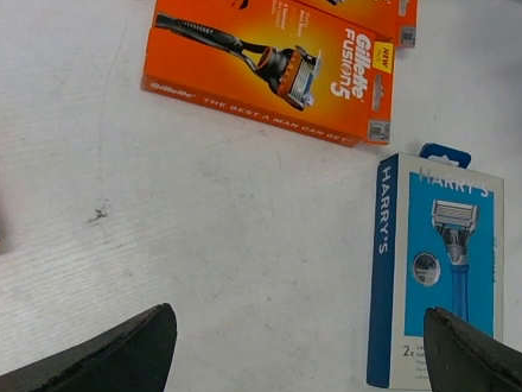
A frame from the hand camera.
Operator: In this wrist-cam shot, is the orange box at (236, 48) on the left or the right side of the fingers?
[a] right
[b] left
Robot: [b] left
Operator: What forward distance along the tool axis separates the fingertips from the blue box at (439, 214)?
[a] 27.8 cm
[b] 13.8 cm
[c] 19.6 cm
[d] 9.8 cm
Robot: [c] 19.6 cm
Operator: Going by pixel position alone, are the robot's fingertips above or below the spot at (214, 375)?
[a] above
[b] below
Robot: [a] above
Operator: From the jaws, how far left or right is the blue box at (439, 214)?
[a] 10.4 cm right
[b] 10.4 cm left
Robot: [a] 10.4 cm right
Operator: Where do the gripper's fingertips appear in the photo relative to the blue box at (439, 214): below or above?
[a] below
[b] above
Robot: [a] below
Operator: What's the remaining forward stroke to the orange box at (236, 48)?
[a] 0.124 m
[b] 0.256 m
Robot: [b] 0.256 m
